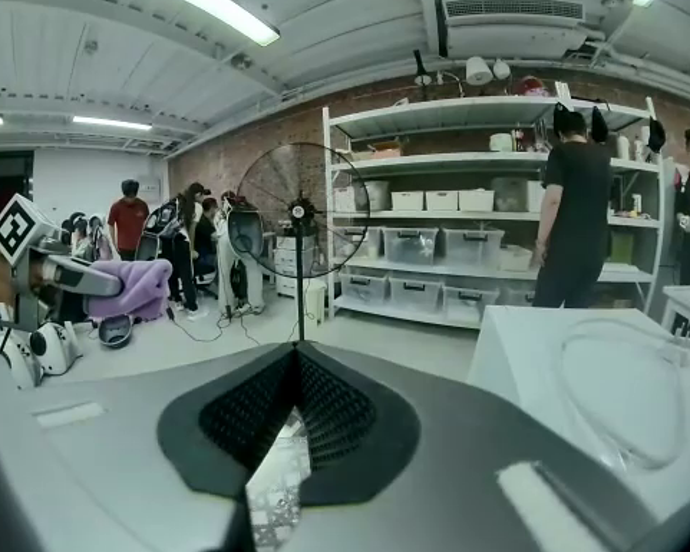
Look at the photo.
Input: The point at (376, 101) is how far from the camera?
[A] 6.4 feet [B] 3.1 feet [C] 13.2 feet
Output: A
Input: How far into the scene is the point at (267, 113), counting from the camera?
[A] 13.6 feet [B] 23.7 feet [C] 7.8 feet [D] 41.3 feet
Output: C
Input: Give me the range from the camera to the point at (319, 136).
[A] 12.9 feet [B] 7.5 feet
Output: B
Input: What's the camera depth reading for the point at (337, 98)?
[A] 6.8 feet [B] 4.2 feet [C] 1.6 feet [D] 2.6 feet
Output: A
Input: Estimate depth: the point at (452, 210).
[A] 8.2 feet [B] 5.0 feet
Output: B
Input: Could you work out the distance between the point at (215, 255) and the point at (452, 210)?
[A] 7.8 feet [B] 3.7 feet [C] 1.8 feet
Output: A
